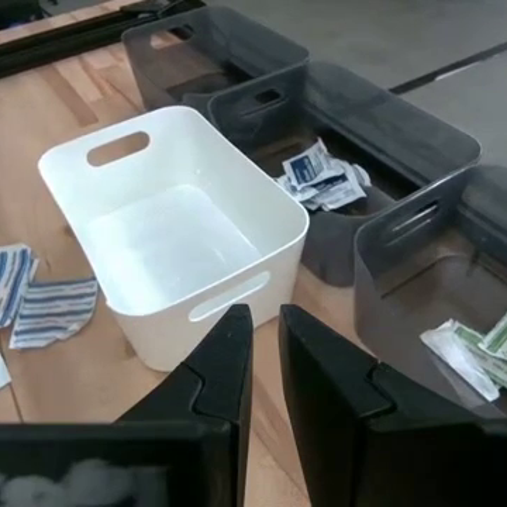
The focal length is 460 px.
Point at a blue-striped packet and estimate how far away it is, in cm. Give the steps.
Location: (59, 302)
Opposite edges: (19, 316), (94, 310)
Size in the image = √((94 - 19)² + (316 - 310)²) = 75 px
True size ≈ 5.7 cm
Distance from the camera = focal length · true size / size in the image = 460 · 5.7 / 75 = 35.0 cm
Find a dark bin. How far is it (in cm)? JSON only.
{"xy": [485, 245], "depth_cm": 35.1}
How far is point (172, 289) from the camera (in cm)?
36.2
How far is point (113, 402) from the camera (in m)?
0.30
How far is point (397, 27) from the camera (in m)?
2.77
